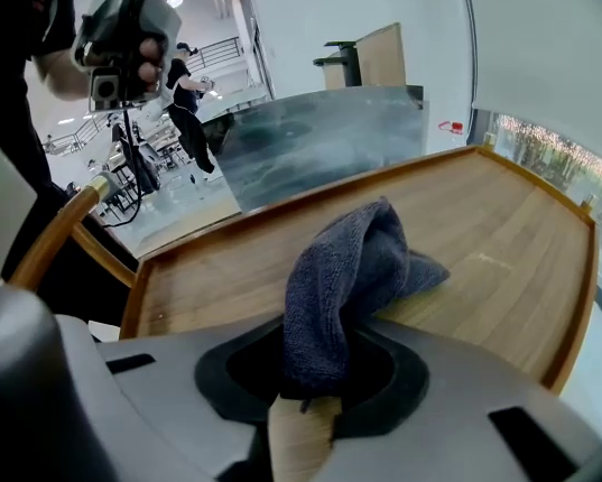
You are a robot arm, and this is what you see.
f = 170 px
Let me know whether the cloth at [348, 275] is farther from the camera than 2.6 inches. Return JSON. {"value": true}
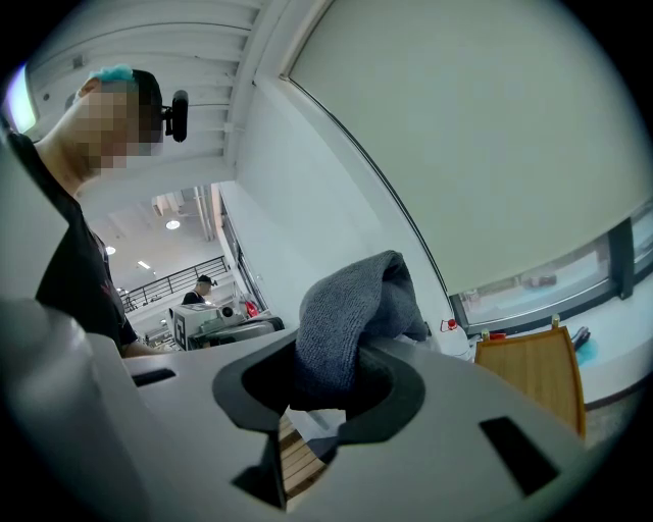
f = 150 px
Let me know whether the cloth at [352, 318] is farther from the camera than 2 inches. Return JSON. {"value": true}
